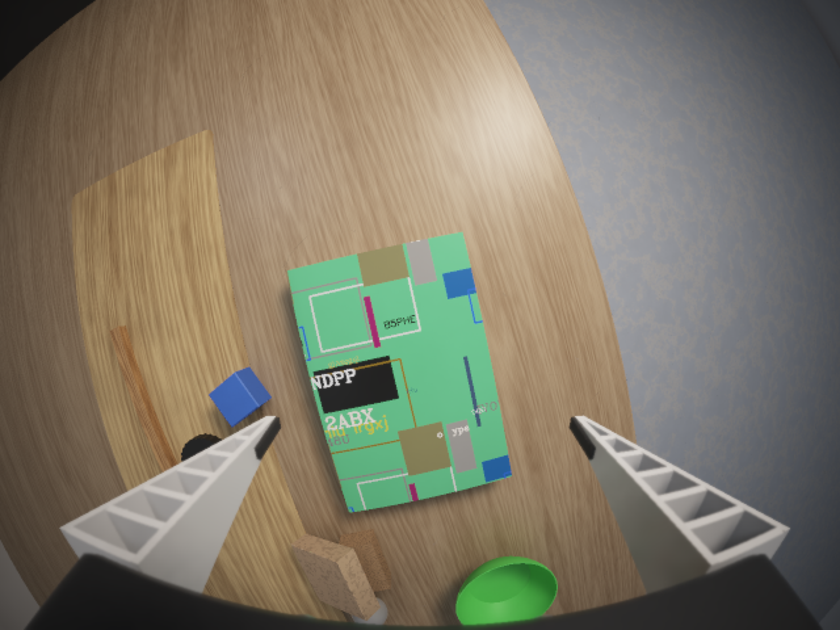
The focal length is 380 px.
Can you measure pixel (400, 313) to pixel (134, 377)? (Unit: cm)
28.3
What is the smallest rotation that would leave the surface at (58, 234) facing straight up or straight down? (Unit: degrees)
0
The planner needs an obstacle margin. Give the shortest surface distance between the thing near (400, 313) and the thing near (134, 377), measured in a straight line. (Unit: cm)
17.3
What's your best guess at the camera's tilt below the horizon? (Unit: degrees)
87
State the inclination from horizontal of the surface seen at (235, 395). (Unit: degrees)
0
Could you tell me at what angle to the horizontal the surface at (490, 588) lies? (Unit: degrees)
0
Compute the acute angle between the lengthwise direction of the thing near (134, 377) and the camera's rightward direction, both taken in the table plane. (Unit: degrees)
69
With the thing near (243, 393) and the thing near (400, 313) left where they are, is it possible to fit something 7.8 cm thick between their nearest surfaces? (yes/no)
no
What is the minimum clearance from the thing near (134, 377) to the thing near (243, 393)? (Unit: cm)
9.6
